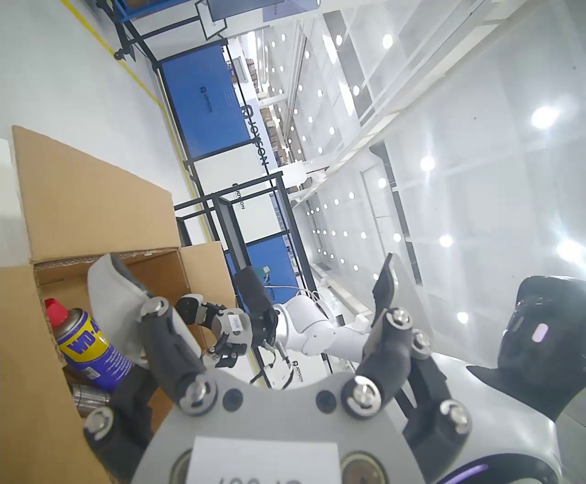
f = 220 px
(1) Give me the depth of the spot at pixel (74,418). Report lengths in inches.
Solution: Approximately 6.2 inches
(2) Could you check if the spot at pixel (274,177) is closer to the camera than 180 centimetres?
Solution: Yes
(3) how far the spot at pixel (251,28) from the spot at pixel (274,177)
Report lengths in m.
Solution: Approximately 3.303 metres
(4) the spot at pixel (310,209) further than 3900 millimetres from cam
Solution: Yes
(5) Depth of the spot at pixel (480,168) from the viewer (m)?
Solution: Approximately 3.833 metres
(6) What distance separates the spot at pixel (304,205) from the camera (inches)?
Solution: Approximately 281.4 inches
